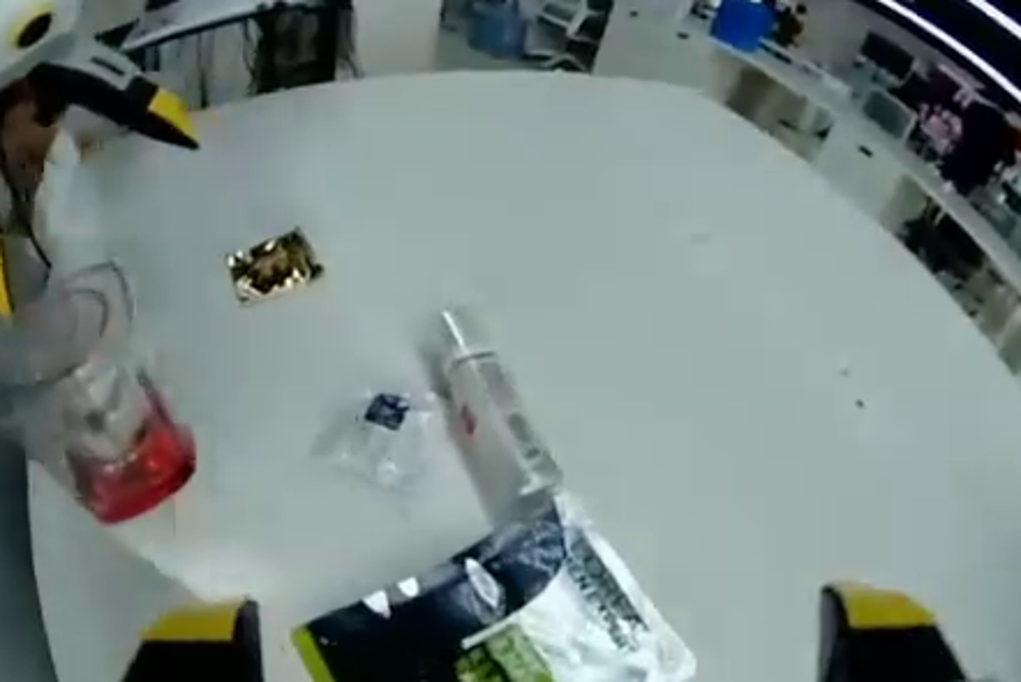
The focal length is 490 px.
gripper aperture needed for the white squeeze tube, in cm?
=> ~3.9 centimetres.
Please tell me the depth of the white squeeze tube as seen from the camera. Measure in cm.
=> ~23.4 centimetres.
